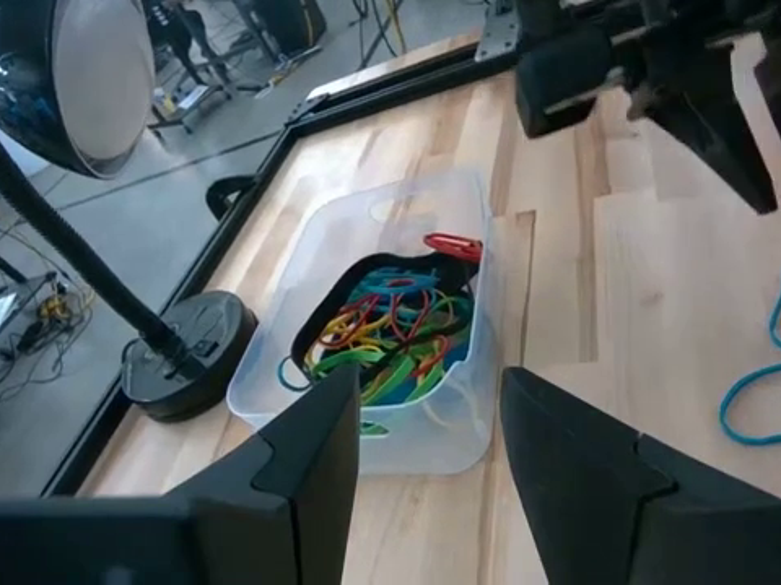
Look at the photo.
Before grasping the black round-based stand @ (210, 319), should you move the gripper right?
no
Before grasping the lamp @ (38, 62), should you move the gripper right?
no
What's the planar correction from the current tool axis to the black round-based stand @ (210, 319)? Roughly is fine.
It's 16 cm left and 12 cm down in the gripper's frame.
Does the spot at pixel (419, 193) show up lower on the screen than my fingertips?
No.
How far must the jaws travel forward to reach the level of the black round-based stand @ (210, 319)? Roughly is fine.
Still 33 cm.
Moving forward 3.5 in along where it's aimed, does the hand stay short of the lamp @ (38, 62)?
yes
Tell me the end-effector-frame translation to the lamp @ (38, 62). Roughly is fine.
Measured from the fingertips in the tool frame, the lamp @ (38, 62) lies 18 cm left, 8 cm up and 19 cm forward.
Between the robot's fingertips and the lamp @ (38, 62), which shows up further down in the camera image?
The robot's fingertips are further down in the camera image.
